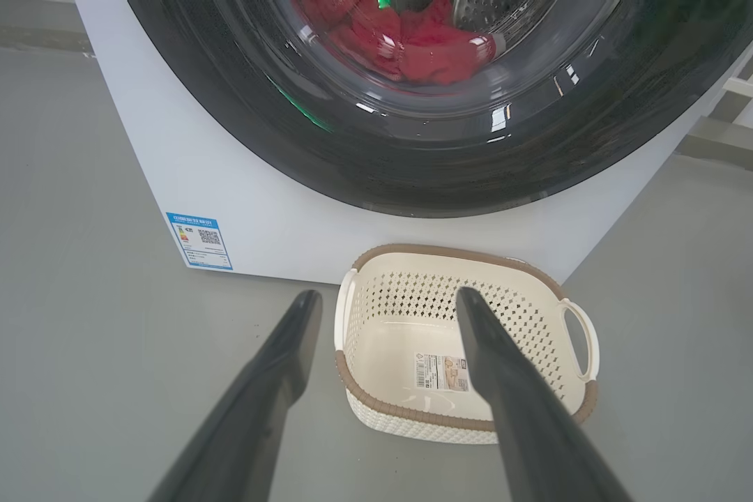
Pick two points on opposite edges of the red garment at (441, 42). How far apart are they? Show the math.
Actual span ~ 17.8 cm
Endpoints: (334, 42), (502, 42)
Apparent span = 502 - 334 = 168 px
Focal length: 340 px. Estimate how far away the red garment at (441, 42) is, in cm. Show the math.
Depth = focal length * actual span / apparent span = 340 * 17.8 / 168 = 36.0 cm
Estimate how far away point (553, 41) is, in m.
0.305
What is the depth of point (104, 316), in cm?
47.1
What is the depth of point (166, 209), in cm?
43.7
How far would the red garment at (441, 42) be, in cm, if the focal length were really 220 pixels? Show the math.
Depth = focal length * actual span / apparent span = 220 * 17.8 / 168 = 23.3 cm
